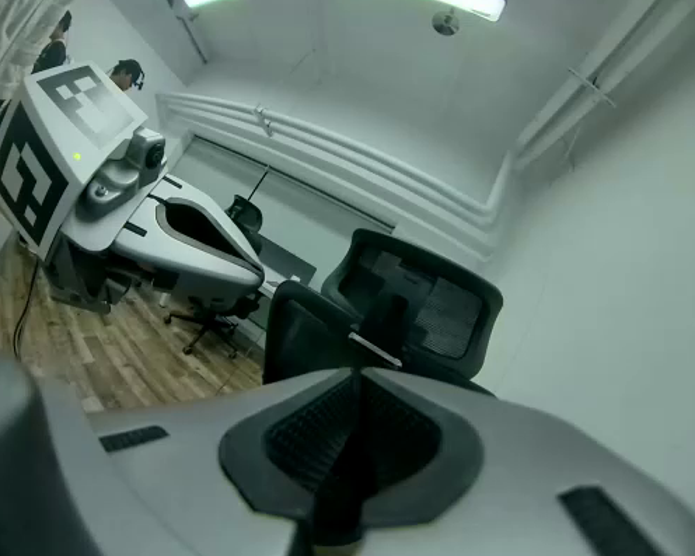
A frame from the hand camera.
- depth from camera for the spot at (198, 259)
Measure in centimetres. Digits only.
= 11.5
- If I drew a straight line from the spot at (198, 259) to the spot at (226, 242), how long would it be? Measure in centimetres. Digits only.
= 3.7
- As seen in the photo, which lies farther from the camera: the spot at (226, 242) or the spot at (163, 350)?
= spot at (163, 350)
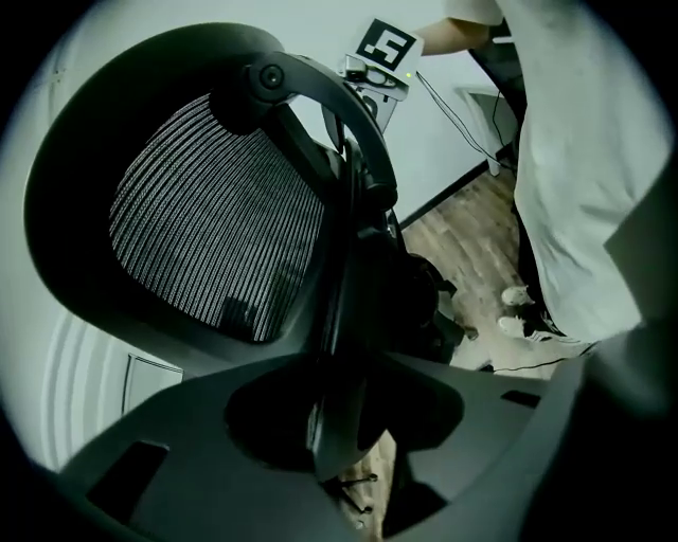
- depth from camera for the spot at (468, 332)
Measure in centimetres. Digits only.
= 72.8
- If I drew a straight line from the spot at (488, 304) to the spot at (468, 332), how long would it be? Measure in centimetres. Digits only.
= 20.1
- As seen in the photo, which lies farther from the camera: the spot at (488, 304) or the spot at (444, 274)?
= spot at (444, 274)
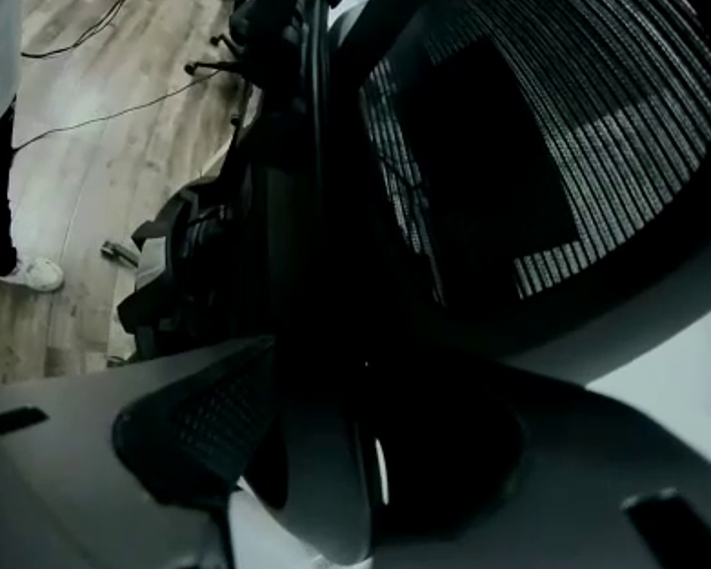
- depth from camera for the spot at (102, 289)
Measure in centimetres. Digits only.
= 69.4
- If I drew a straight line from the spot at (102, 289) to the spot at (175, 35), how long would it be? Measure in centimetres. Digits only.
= 136.7
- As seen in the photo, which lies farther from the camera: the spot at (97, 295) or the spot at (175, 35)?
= spot at (175, 35)
